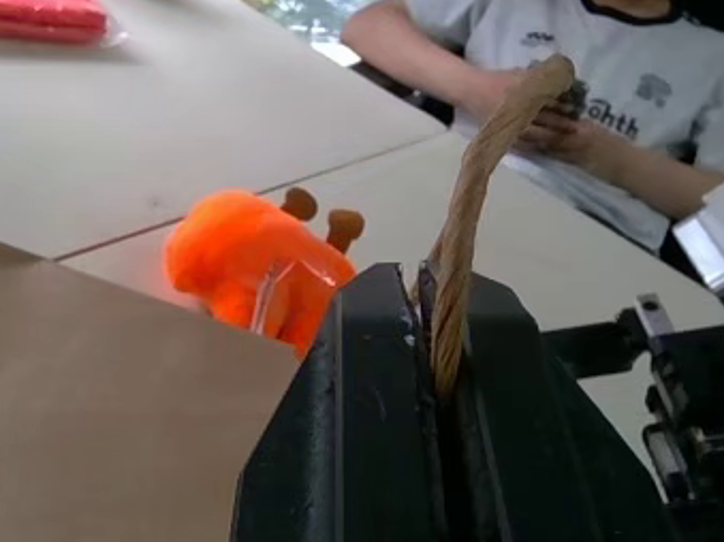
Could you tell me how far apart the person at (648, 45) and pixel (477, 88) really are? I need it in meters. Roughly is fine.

It comes to 0.25m.

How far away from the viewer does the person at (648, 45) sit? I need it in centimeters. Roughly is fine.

It's 113cm away.

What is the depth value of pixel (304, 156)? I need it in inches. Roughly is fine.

23in or so.

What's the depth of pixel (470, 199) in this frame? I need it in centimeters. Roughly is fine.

I'd estimate 8cm.

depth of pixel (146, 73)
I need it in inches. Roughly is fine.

It's 23in away.

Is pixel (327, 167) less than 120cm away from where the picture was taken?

Yes.

